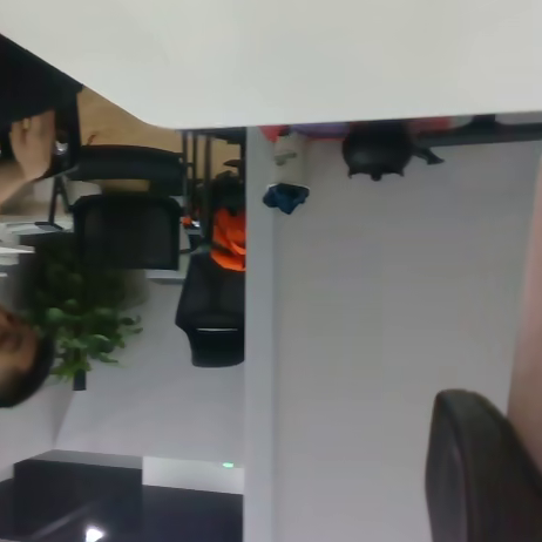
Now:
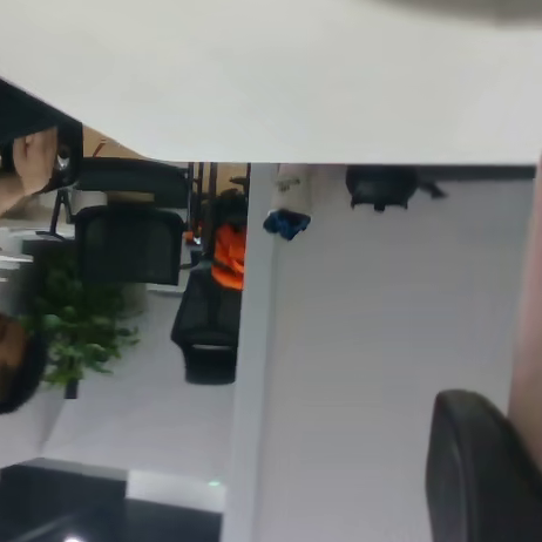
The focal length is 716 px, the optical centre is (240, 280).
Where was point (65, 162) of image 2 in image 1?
[63, 147]
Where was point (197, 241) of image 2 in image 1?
[196, 223]
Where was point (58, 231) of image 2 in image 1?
[56, 221]
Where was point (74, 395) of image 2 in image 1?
[83, 387]
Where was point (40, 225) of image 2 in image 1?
[37, 218]
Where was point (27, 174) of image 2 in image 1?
[26, 160]
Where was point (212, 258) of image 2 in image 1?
[211, 241]
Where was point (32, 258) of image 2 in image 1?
[33, 249]
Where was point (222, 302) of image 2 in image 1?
[223, 284]
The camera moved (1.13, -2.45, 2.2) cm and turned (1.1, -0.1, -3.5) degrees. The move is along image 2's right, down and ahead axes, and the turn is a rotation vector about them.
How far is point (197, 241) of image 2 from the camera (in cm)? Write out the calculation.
Same point in image 1: (196, 223)
Lens distortion: small
With the camera's turn undone = (196, 223) rotated by (-1.1, 0.1, 3.5) degrees = (200, 234)
Parallax in y = 234 - 241 = -7 px, too small to triangulate
Depth ≈ 305.8 cm
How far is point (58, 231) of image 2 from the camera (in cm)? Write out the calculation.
Same point in image 1: (56, 221)
Lens distortion: small
With the camera's turn undone = (56, 221) rotated by (-1.1, 0.1, 3.5) degrees = (61, 224)
Parallax in y = 224 - 231 = -7 px, too small to triangulate
Depth ≈ 310.7 cm
